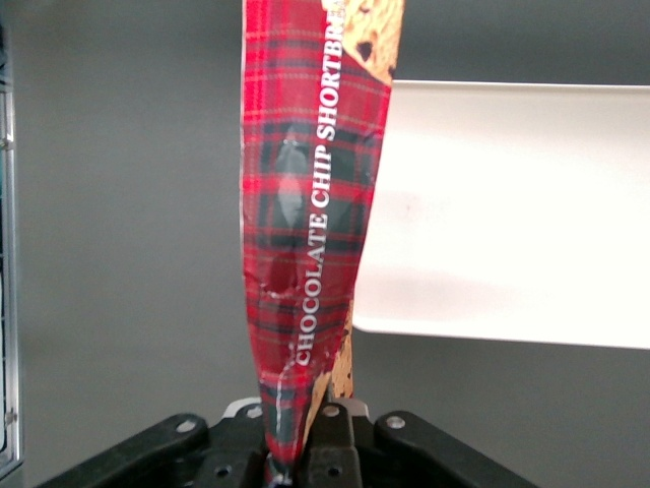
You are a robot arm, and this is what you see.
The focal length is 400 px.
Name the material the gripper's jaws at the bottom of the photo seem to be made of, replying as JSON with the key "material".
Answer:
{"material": "metal"}
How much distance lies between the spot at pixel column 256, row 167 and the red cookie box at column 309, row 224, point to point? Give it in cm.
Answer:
1.6
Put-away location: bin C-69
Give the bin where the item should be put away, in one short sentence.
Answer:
The item should go in bin C-69.
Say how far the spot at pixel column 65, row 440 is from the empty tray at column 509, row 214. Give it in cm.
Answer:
60.2
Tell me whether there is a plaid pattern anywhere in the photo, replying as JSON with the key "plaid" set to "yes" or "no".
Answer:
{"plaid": "yes"}
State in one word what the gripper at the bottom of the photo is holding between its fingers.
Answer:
Shortbread
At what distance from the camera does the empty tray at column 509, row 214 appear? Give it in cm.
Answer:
41.9
